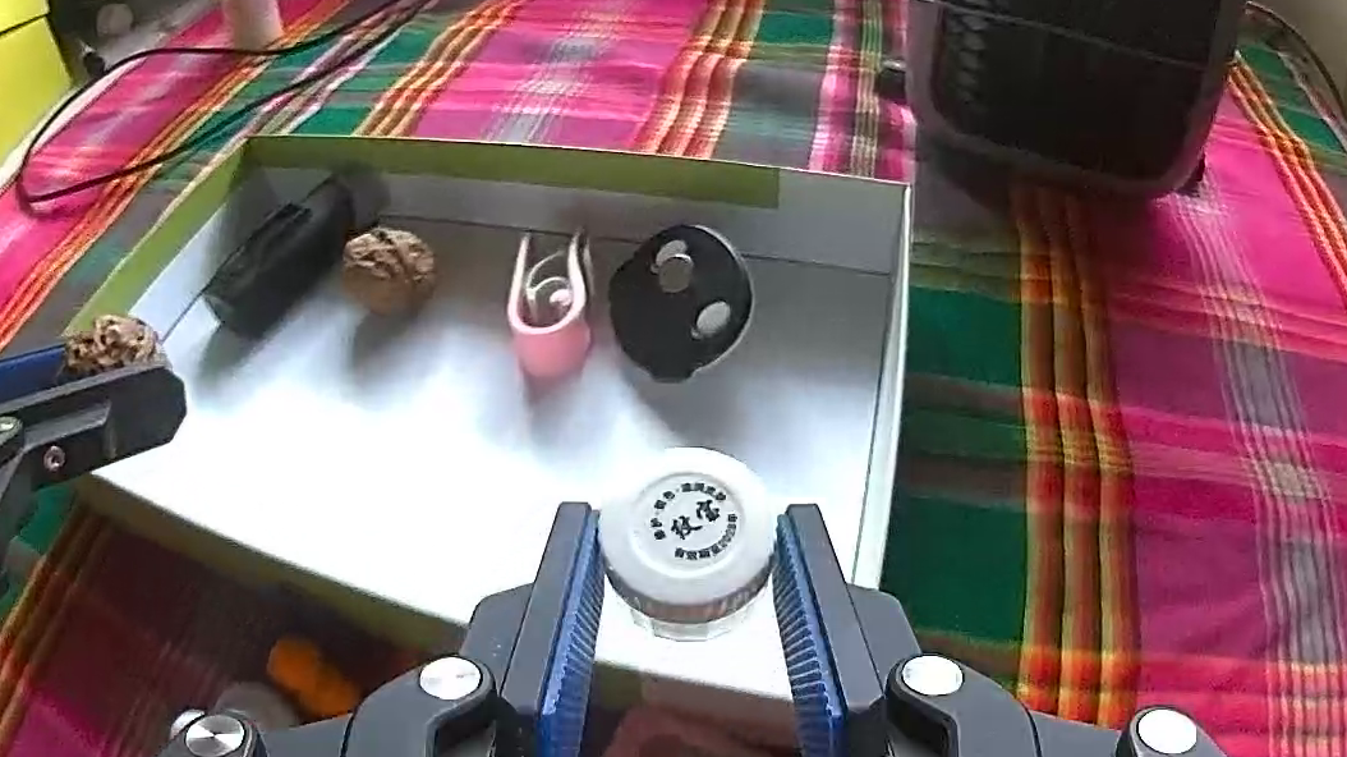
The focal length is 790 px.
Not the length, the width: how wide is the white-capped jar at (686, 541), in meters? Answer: 0.03 meters.
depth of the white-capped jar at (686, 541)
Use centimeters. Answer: 11 centimeters.
